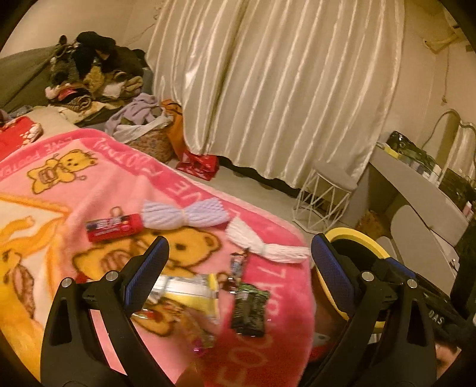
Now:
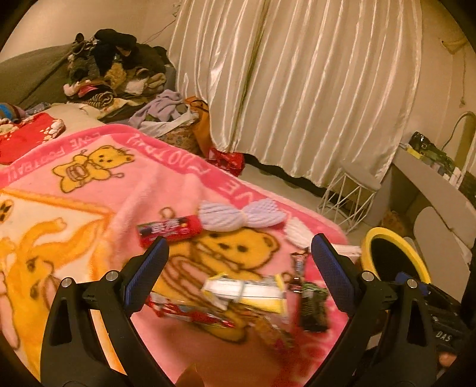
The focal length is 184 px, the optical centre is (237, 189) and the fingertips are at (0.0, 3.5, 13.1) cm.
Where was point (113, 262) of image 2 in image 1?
[65, 253]
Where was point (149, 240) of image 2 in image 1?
[94, 235]
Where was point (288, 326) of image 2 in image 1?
[217, 326]
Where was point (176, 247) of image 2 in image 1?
[119, 243]
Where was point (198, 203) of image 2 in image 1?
[143, 202]
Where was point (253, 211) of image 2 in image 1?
[195, 210]
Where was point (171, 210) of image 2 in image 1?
[120, 209]
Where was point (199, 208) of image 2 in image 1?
[142, 207]
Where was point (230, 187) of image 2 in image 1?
[178, 188]
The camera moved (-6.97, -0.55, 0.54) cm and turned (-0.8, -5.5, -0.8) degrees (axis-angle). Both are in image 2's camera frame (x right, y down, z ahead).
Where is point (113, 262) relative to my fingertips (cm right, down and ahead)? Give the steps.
Match in image 1: (65, 253)
Lens distortion: too large to triangulate
Depth by eye ≈ 16.3 cm
Right of the camera ≈ -14.3 cm
Down from the camera ≈ 8.4 cm
Offset = (right, down, depth) − fingertips = (-14.3, 8.4, 16.3) − (0.0, 3.5, 13.1) = (-14.3, 4.9, 3.2) cm
Between the fingers? no
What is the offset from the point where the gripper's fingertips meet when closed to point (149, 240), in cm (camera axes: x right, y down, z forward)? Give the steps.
Match in image 1: (94, 235)
Lens distortion: too large to triangulate
Depth by eye ≈ 20.3 cm
Right of the camera ≈ -11.0 cm
Down from the camera ≈ 6.4 cm
Offset = (right, down, depth) − fingertips = (-11.0, 6.4, 20.3) − (0.0, 3.5, 13.1) = (-11.0, 2.9, 7.2) cm
Between the fingers? no
